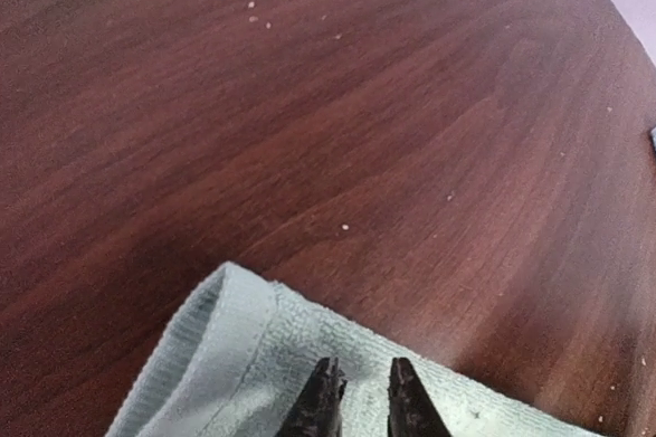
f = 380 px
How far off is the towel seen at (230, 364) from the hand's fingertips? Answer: 36 mm
